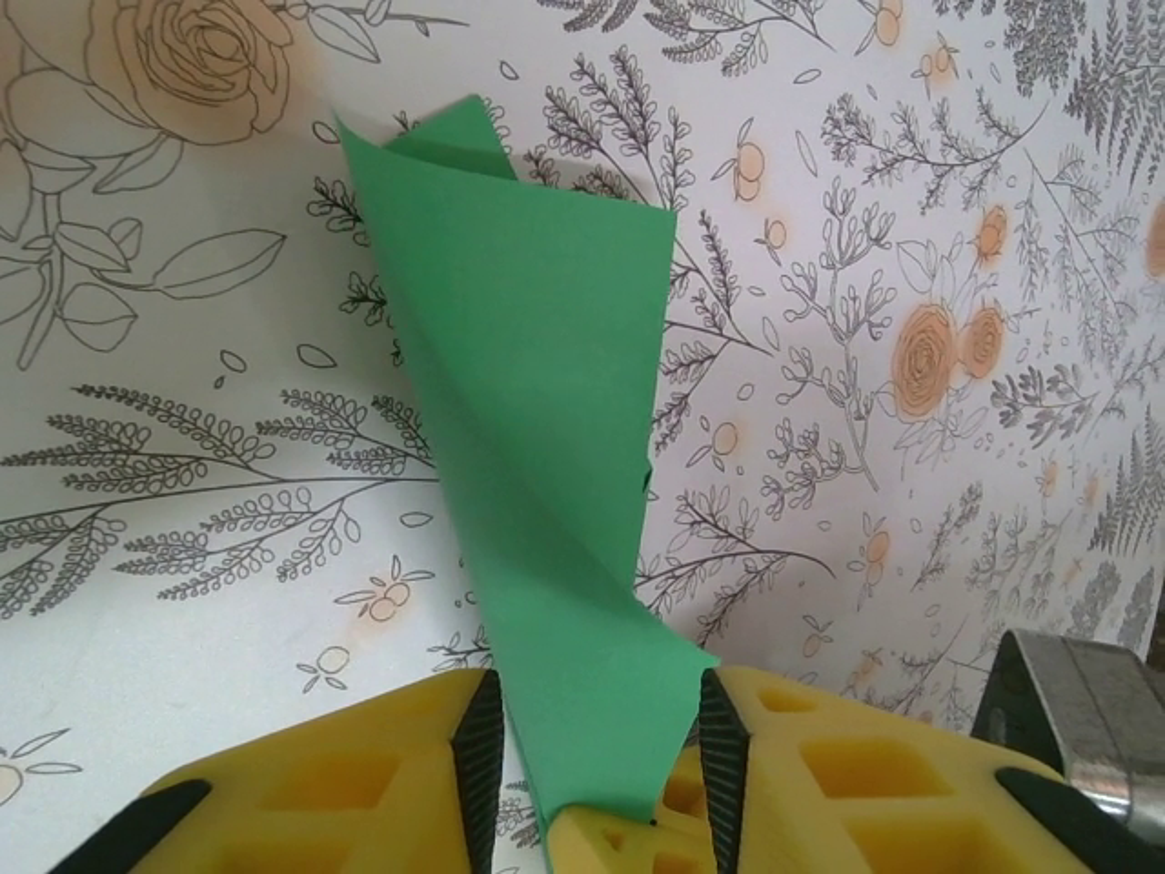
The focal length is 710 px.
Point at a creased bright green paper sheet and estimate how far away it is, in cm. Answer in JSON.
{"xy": [528, 290], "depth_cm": 13.2}
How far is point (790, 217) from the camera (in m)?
0.187
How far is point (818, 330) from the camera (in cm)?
20.3
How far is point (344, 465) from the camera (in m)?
0.129
